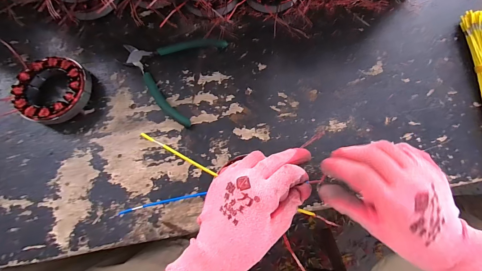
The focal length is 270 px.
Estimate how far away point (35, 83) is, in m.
0.34
